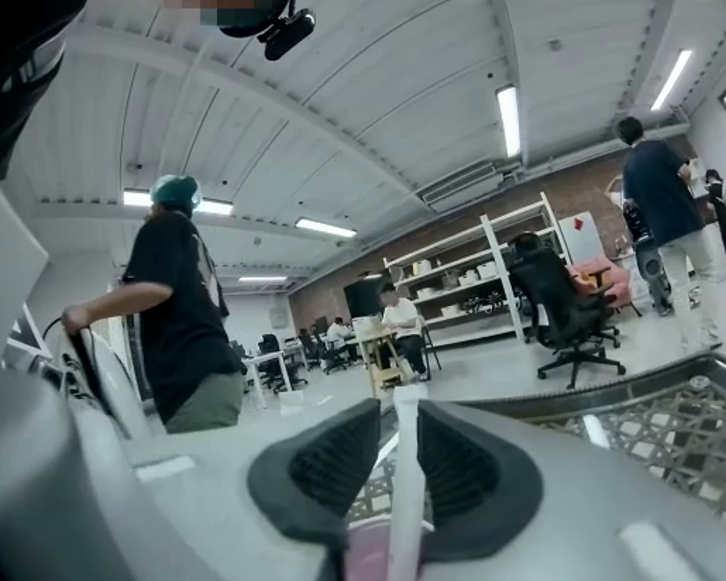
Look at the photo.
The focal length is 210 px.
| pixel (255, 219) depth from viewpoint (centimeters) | 333 |
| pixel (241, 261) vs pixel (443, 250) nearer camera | pixel (443, 250) |
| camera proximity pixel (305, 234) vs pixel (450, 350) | pixel (450, 350) |
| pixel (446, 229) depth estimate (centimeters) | 396 |
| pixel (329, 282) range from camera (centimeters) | 586 |
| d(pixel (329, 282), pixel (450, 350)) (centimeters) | 368 |
